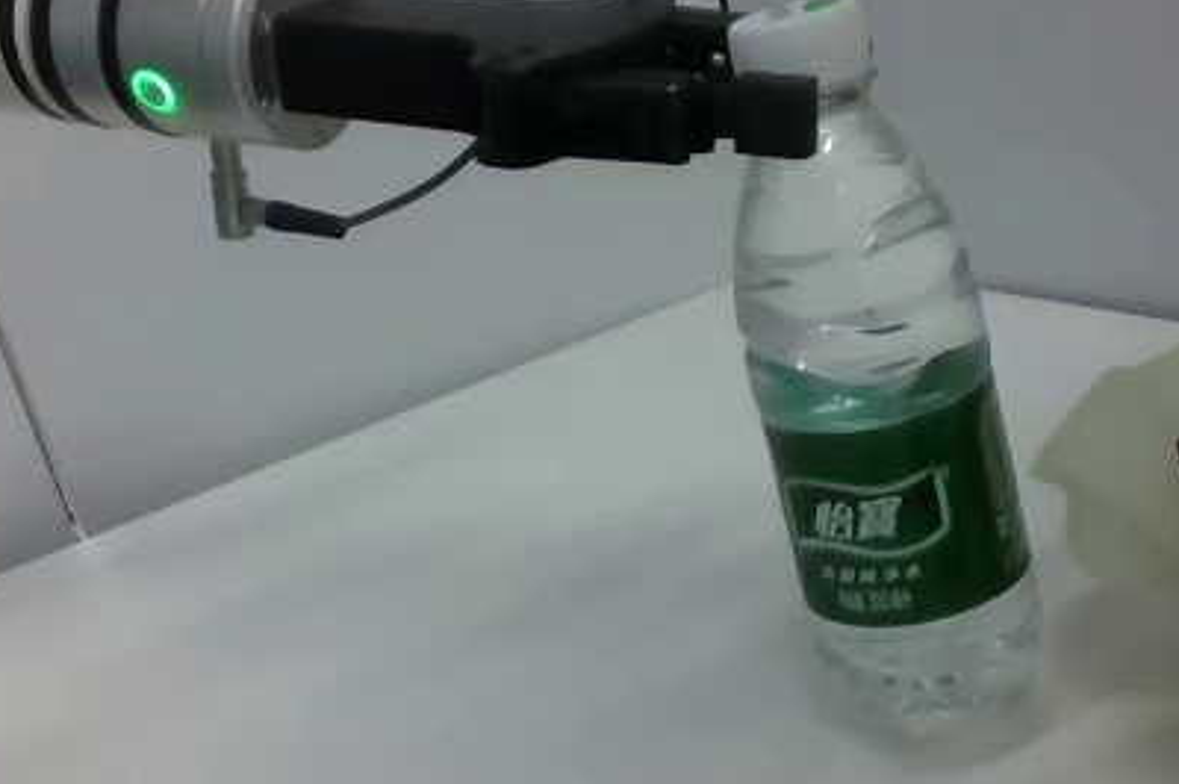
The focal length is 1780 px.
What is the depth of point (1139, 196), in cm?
73.4
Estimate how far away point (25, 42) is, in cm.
48.4
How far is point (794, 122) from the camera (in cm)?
41.5
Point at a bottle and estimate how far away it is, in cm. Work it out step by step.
Location: (859, 299)
Opposite edges: (798, 5), (944, 733)
Size in pixels = √((944 - 798)² + (733 - 5)²) = 742 px
Physical size ≈ 19.0 cm
Depth = focal length · physical size / size in pixels = 1780 · 19.0 / 742 = 45.6 cm
